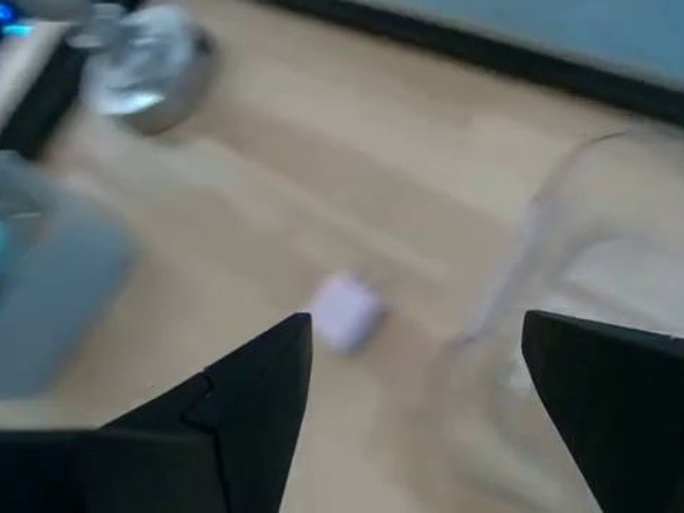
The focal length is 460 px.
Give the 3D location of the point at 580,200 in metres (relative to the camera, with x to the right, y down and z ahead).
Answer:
(0.157, -0.037, 0.292)

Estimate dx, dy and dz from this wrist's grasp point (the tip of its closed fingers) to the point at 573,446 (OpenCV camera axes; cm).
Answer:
(2.4, 1.7, -2.5)

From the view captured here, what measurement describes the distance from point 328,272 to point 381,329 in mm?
62

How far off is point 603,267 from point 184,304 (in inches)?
12.67

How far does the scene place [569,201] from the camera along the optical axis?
295 mm

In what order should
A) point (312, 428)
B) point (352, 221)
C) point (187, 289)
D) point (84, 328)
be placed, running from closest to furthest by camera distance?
point (312, 428)
point (352, 221)
point (187, 289)
point (84, 328)

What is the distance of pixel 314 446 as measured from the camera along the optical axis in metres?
0.320

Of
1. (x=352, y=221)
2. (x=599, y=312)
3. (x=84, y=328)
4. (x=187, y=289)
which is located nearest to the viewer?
(x=599, y=312)

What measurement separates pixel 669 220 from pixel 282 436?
28.4cm

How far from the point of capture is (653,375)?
6.3 cm

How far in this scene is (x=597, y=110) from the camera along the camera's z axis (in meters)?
0.303

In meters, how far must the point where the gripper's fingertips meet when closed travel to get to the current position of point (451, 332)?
0.205

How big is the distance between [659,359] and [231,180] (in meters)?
0.390

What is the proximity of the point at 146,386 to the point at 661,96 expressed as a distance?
1.437 feet

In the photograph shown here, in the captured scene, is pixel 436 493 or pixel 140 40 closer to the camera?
pixel 436 493

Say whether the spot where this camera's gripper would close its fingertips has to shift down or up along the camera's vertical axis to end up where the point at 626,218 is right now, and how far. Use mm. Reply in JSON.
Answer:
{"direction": "up", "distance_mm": 42}

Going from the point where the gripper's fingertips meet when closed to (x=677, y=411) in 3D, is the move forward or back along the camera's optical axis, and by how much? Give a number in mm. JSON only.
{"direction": "back", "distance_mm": 52}

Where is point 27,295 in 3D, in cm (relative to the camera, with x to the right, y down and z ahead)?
(-24.3, 3.1, 37.9)

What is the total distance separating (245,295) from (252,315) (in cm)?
1.9

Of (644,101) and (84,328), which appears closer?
(644,101)

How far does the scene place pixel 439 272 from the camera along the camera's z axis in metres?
0.318

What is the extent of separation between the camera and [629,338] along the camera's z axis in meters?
0.076

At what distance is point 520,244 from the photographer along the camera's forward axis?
0.300m

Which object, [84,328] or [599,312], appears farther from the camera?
[84,328]

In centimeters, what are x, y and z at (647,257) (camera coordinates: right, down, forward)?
(18.6, 0.0, 26.7)

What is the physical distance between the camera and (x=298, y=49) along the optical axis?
0.432 metres

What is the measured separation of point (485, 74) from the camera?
1.135 ft
